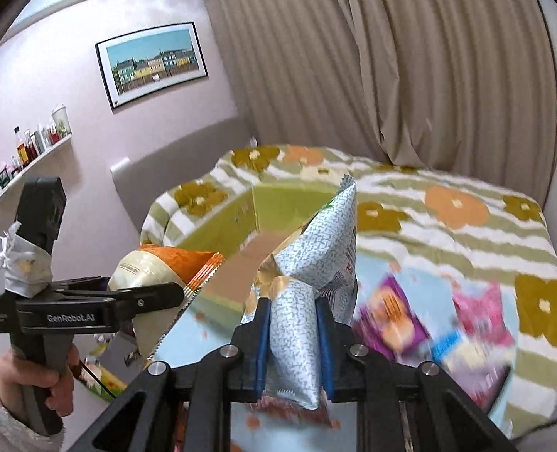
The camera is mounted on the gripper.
| farther target (the spot at x=412, y=79, the light blue flowered tablecloth located at x=379, y=268) | the spot at x=412, y=79 |
| closest between the silver chip bag located at x=318, y=260 and the box located at x=287, y=206 | the silver chip bag |
| farther target (the striped flowered bedspread located at x=453, y=206, the spot at x=177, y=130) | the spot at x=177, y=130 |
| the spot at x=351, y=143 or the spot at x=94, y=258 farther away | the spot at x=351, y=143 |
| larger camera distance the spot at x=165, y=133 or the spot at x=372, y=180 | the spot at x=165, y=133 |
| camera range to the spot at x=172, y=176 | 138.3 cm |
